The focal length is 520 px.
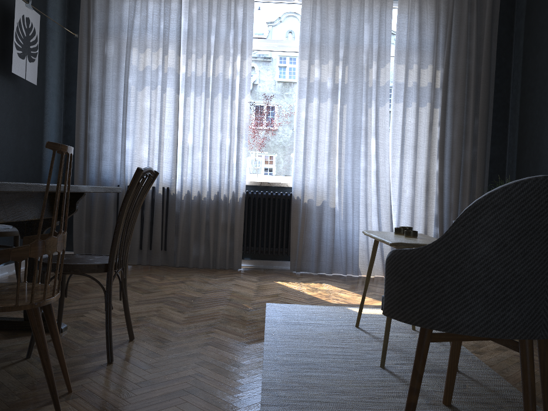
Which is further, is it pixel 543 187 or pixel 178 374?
pixel 178 374

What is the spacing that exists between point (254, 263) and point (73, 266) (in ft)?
9.81

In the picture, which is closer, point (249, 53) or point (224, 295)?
point (224, 295)

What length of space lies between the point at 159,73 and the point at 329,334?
3.19m

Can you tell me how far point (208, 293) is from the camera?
3.67 metres

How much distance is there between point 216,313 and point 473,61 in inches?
134

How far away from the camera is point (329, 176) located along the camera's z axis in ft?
15.8

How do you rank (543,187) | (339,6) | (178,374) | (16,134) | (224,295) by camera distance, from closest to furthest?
(543,187) → (178,374) → (224,295) → (16,134) → (339,6)

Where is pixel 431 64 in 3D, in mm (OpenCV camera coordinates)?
(1466, -1311, 4843)

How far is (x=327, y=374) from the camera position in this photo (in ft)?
6.90

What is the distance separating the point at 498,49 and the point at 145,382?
4586mm

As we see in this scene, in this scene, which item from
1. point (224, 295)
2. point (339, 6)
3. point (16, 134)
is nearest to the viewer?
point (224, 295)

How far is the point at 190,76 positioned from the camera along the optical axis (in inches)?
189

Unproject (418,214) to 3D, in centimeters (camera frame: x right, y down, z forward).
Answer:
(134, 8, 483)

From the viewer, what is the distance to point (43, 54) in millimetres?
4542

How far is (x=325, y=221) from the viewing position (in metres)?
4.86

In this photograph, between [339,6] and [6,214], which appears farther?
[339,6]

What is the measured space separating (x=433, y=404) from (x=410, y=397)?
324 mm

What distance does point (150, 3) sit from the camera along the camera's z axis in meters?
4.85

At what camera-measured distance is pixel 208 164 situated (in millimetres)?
4857

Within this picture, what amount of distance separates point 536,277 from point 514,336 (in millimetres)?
174

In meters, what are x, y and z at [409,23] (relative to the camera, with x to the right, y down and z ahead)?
(1.24, -1.67, 4.79)

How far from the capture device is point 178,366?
214 cm
